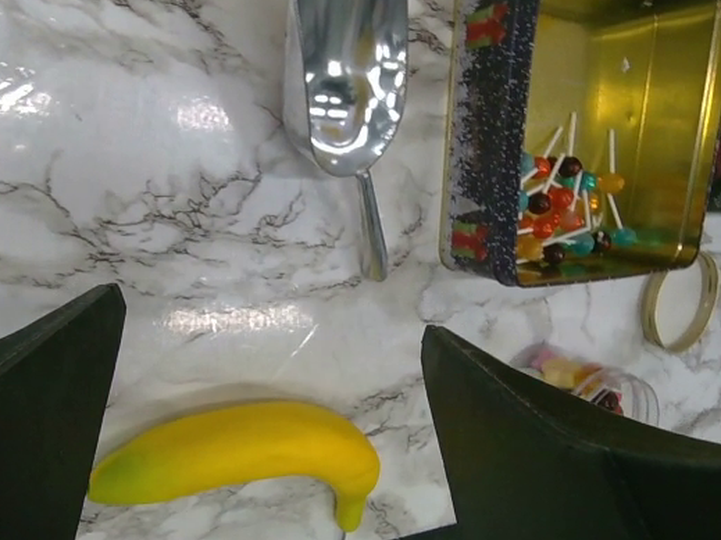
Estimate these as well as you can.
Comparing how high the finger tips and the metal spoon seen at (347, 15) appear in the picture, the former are lower.
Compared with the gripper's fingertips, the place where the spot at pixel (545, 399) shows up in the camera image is lower.
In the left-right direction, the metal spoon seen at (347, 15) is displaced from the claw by 29mm right.
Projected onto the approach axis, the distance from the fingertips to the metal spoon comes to 138mm.
